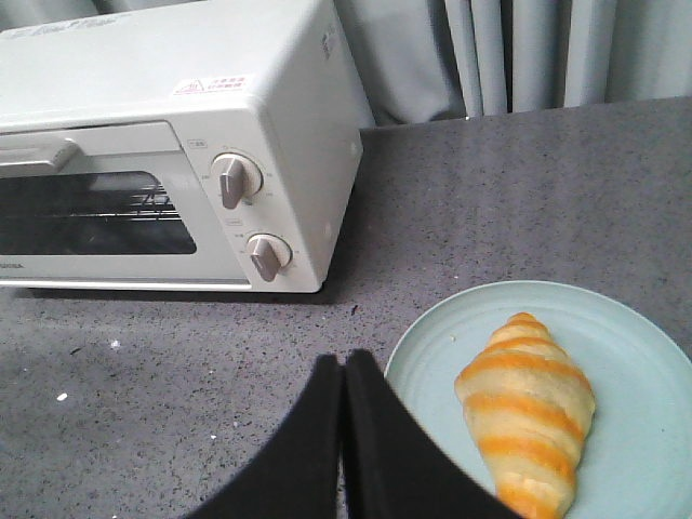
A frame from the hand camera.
Q1. Is it more than 0.9 m from the camera to the spot at 451,57? Return JSON.
A1. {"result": false}

Q2. How far back from the lens is the spot at 458,460, in m? Return JSON.
A2. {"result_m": 0.347}

Q3. Estimate depth: the spot at 182,165. Answer in m. Return JSON.
A3. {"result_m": 0.376}

Q4. What is the depth value of the spot at 537,455, in m? Return JSON.
A4. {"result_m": 0.304}

Q5. How far back from the lens is the spot at 135,427, in m? Return JSON.
A5. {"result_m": 0.416}

Q6. Please determine how far apart the spot at 458,460 and the spot at 537,455 are. Answer in m. Return JSON.
A6. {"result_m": 0.059}

Q7. The spot at 186,436 is how far from the camera, in m? Return JSON.
A7. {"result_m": 0.401}

